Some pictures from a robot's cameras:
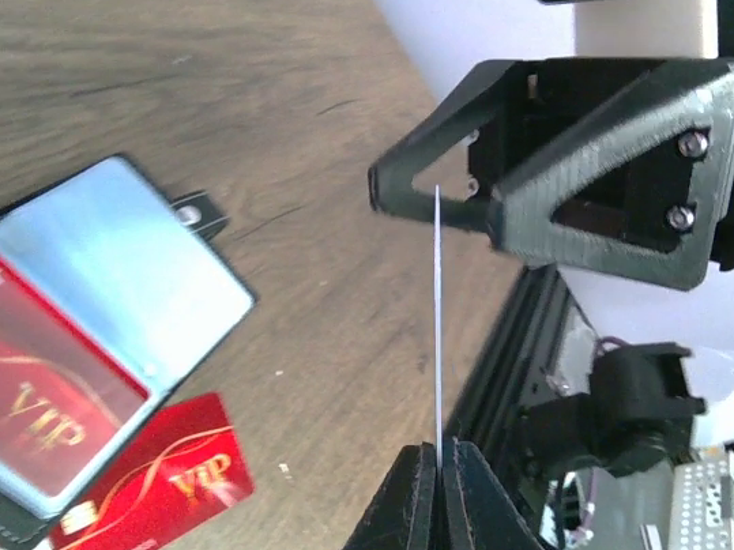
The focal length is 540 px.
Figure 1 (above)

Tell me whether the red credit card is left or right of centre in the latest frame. left
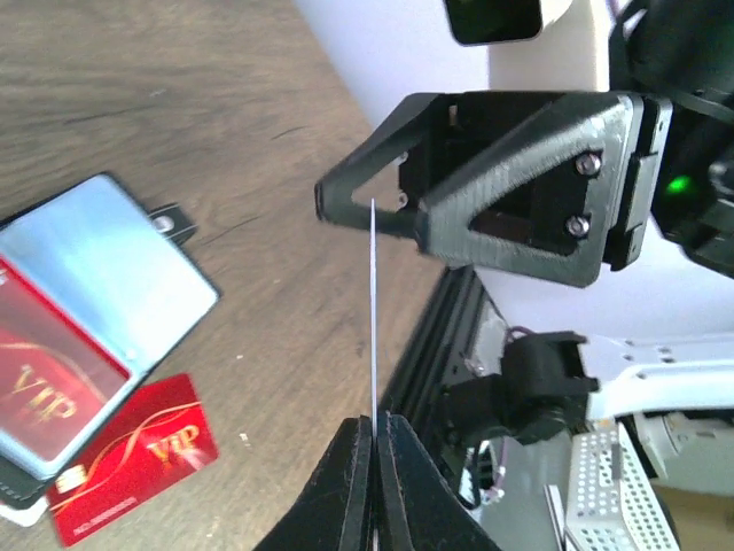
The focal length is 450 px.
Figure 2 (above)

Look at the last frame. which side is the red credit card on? left
